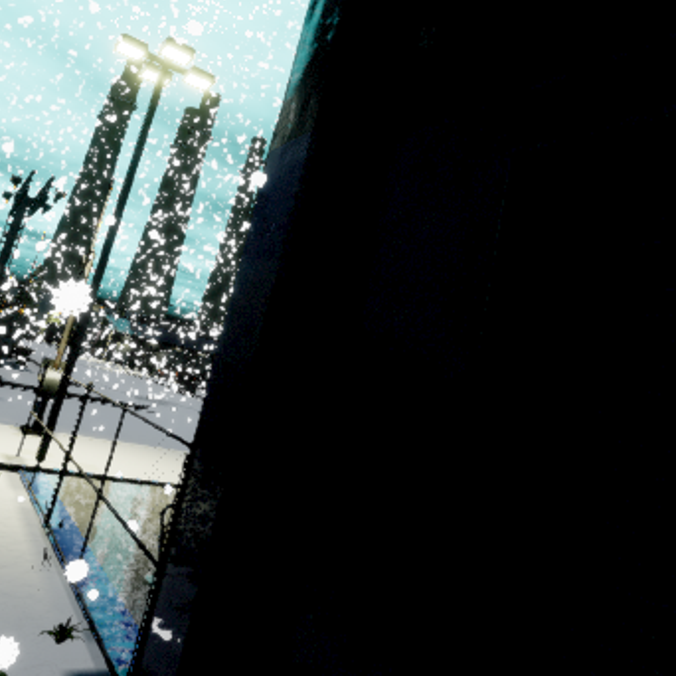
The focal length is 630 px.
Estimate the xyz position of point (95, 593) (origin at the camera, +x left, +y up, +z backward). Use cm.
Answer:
(227, -232, -646)

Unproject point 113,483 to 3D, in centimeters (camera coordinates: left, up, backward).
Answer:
(484, -297, -1445)

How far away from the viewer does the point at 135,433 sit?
82.1ft

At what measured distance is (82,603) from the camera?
7.56 m

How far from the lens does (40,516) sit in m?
10.7

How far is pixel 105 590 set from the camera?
825 centimetres

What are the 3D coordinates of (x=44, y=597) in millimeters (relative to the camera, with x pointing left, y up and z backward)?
(3270, -2795, -7697)

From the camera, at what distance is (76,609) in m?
7.58

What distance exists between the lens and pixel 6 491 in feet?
39.3

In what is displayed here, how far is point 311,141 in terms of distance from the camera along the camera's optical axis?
218 inches

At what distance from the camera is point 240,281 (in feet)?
20.0

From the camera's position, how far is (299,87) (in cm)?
606
